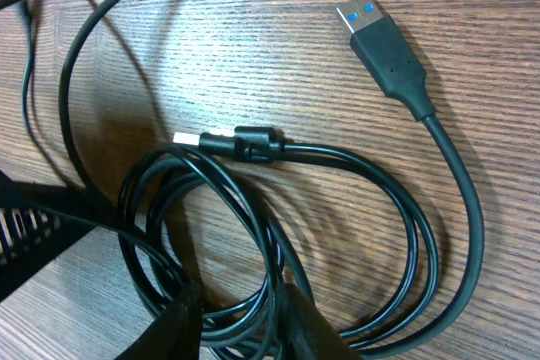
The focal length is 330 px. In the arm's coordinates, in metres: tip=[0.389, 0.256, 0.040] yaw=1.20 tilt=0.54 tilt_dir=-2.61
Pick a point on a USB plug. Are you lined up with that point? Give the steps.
USB plug: pixel (380, 46)
Going straight down, the gripper lands at: (279, 261)
Error right in the picture ≈ 0.032 m
Error up in the picture ≈ 0.079 m
Picture right, in the arm's axes = (cos(yaw), sin(yaw)) = (cos(1.20), sin(1.20)) = (0.362, 0.932)
Picture up, in the arm's axes = (-sin(yaw), cos(yaw)) = (-0.932, 0.362)
Move = error right · picture right + error up · picture up = 0.032 · (0.362, 0.932) + 0.079 · (-0.932, 0.362) = (-0.062, 0.058) m
Target = tip + move = (0.389, 0.256) + (-0.062, 0.058) = (0.327, 0.314) m
Distance to move = √((-0.062)² + 0.058²) = 0.085 m
Lined up (within 0.02 m)? 0.085 ≥ 0.02, so no
